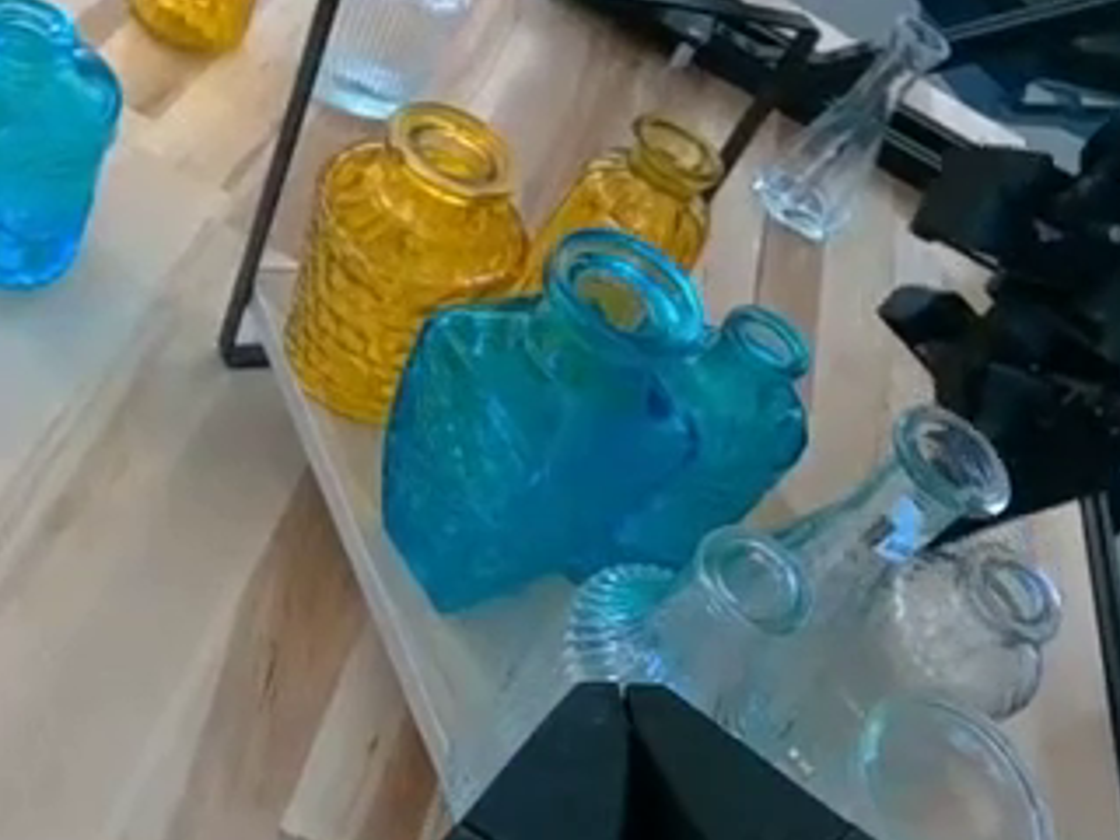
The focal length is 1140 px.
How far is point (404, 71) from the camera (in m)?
0.593
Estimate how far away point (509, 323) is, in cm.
31.6
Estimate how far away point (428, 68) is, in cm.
62.2
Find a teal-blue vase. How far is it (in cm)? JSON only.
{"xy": [12, 89], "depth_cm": 37.8}
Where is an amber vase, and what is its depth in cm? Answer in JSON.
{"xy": [418, 246], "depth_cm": 35.7}
